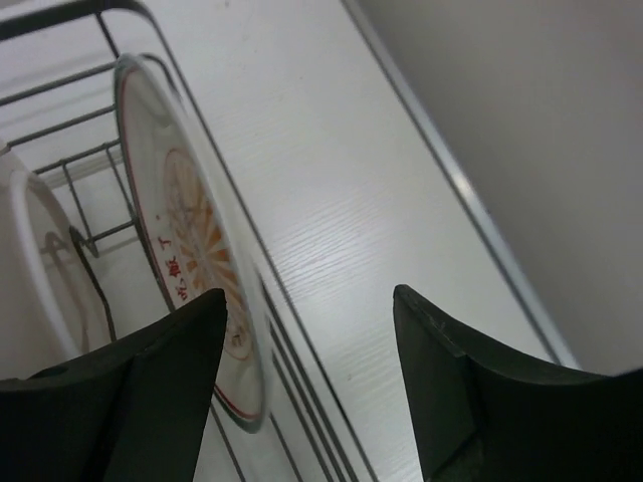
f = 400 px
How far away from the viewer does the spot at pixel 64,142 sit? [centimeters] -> 29.7 centimeters
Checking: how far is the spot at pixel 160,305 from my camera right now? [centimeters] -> 27.7 centimeters
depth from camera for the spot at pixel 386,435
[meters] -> 0.269 meters
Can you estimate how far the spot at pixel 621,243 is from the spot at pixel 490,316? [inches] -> 3.8 inches
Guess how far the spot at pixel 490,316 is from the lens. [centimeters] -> 29.6 centimeters
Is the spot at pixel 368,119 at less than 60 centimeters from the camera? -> Yes
